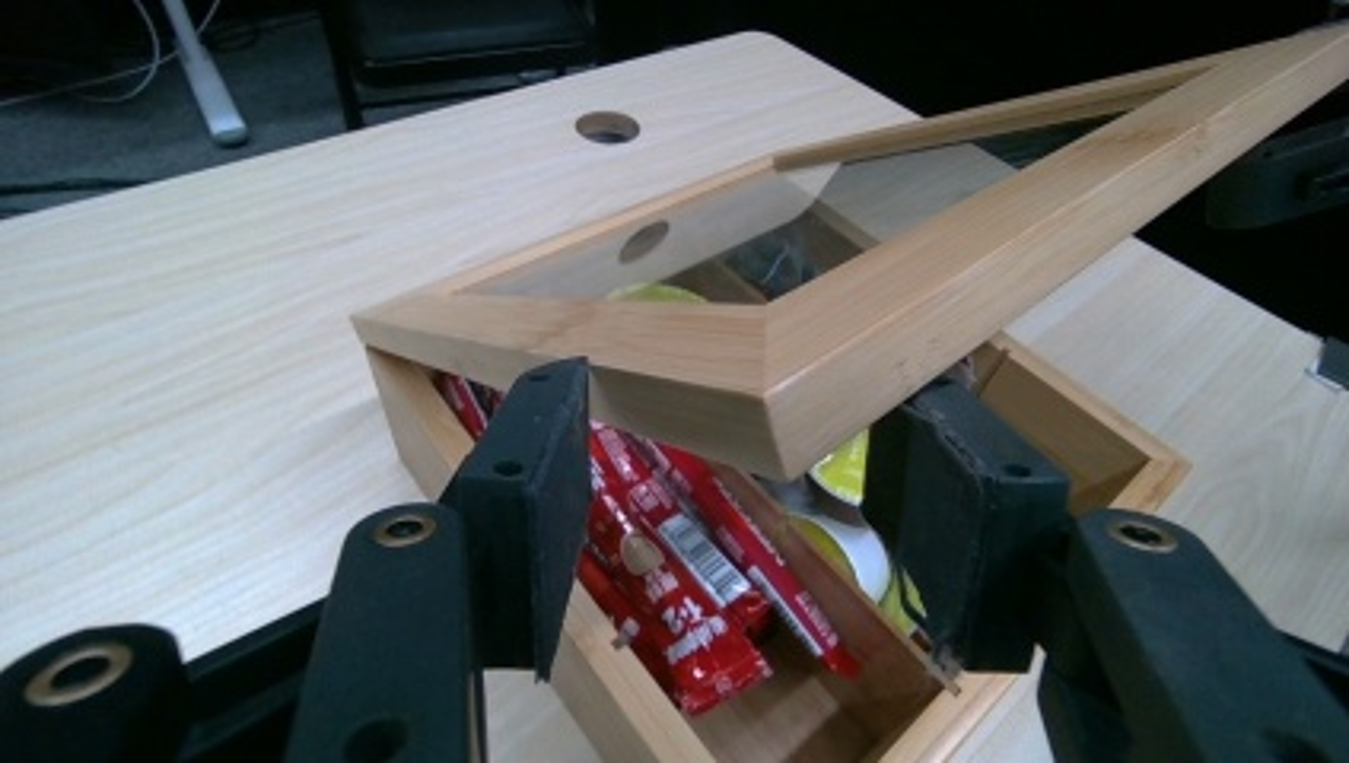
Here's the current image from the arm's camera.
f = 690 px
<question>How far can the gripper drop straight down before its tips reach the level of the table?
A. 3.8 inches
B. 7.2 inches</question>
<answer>B</answer>
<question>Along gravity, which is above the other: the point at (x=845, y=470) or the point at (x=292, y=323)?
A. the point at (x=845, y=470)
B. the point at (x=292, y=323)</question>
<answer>A</answer>
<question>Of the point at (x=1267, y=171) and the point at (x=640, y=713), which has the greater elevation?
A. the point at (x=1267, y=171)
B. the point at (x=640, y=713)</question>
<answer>A</answer>
